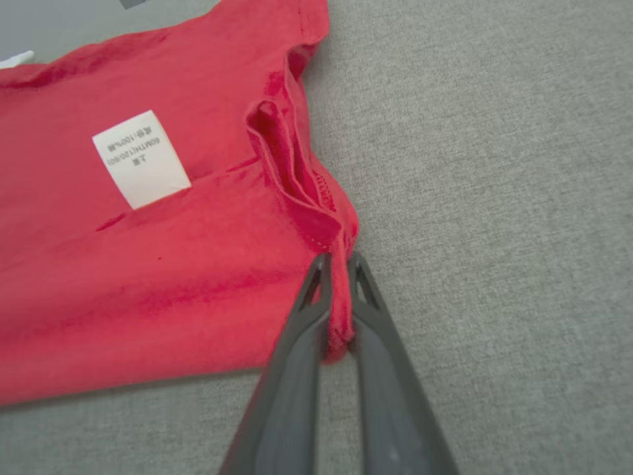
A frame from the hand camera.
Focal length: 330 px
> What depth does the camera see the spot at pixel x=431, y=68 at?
About 6.1 in.
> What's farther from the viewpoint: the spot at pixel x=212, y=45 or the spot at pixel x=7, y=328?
The spot at pixel x=212, y=45 is the more distant one.
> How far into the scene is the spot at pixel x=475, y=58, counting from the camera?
Depth: 6.0 in.
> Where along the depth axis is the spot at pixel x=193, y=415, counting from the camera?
Maybe 4.5 in.
